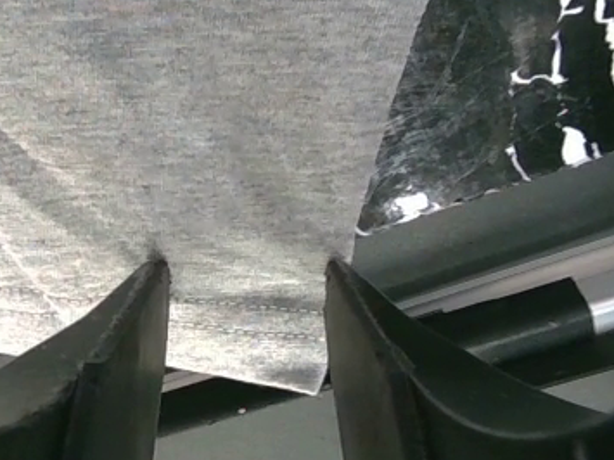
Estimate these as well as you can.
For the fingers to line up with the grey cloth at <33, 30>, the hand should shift 1.4 in to the left.
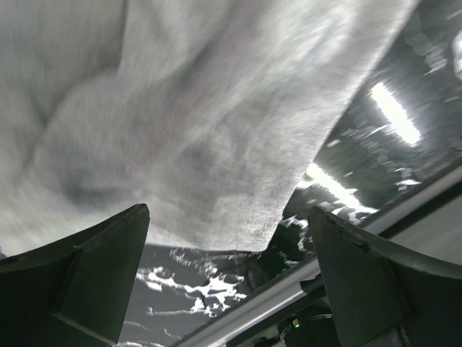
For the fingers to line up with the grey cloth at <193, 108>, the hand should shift 0.6 in to the left.
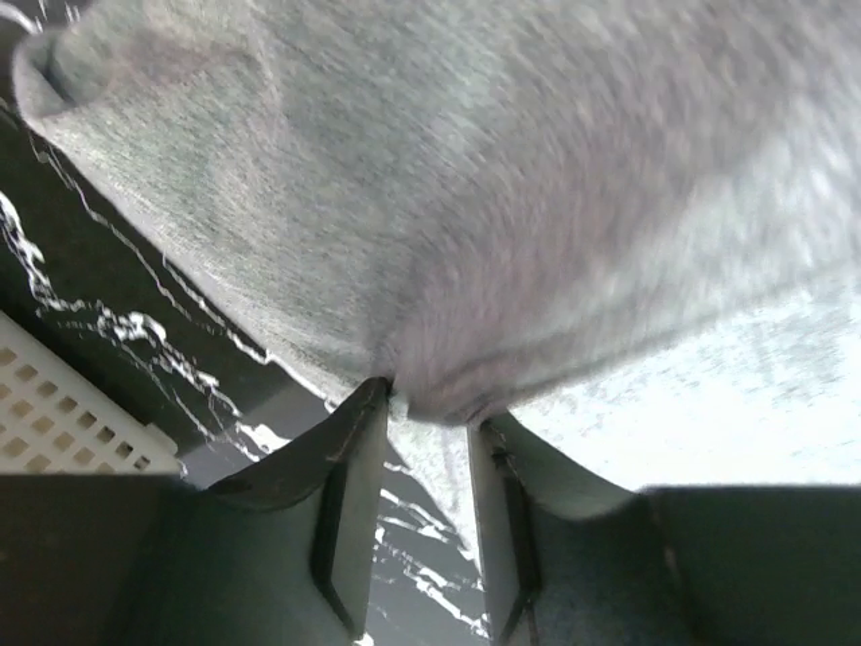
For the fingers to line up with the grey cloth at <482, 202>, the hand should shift 0.6 in to the right.
